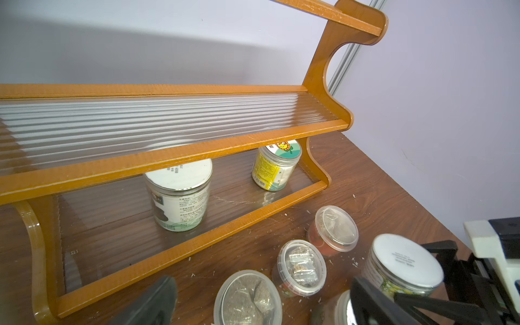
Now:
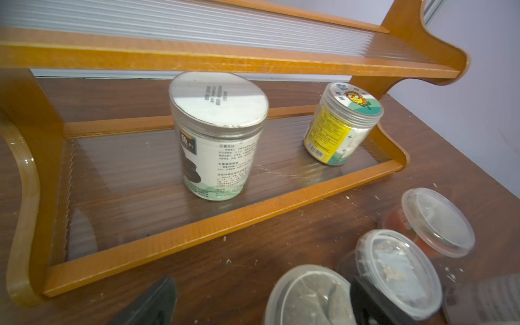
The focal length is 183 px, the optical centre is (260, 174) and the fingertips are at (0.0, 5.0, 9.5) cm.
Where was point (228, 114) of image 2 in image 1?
[184, 180]
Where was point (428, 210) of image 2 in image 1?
[331, 220]
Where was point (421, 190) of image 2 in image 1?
[329, 207]
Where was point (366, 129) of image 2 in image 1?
[291, 167]
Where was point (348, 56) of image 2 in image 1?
[266, 131]
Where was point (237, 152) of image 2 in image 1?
[192, 200]
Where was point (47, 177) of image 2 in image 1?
[46, 232]
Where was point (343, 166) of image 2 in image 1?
[282, 190]
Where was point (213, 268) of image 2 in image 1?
[181, 282]
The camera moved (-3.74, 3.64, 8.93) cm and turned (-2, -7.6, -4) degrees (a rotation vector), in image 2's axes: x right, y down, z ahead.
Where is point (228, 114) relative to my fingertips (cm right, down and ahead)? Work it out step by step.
In image 1: (184, 180)
Lens distortion: small, but non-square pixels can throw off triangulation
Depth ≈ 15.0 cm
Right of the camera ≈ -2.6 cm
Down from the camera ≈ -4.6 cm
Offset = (right, down, depth) − fingertips = (-2.6, -4.6, 15.0) − (0.0, 5.0, 9.5) = (-2.6, -9.6, 5.5) cm
Is that point where the fingertips would close? no
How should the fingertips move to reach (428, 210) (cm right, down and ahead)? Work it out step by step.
In image 1: (331, 220)
Lens distortion: small
Without the rotation = (331, 220) rotated by (2, 7.6, 4) degrees = (356, 222)
Parallax in x = 356 − 428 = -72 px
Pixels from centre = 356 − 260 = 96 px
Depth = (focal length × move right − pixels from centre × move ahead) ÷ parallax = (183 × (-3.74) − 96 × 8.93) ÷ (-72) = (-684.42 − 857.28) ÷ (-72) = -1541.7 ÷ (-72) = 21.4 cm
Right of the camera ≈ 19.7 cm
Down from the camera ≈ 3.9 cm
Offset = (right, down, depth) − fingertips = (19.7, 3.9, 21.4) − (0.0, 5.0, 9.5) = (19.7, -1.1, 11.9) cm
Is that point where the fingertips would close? no
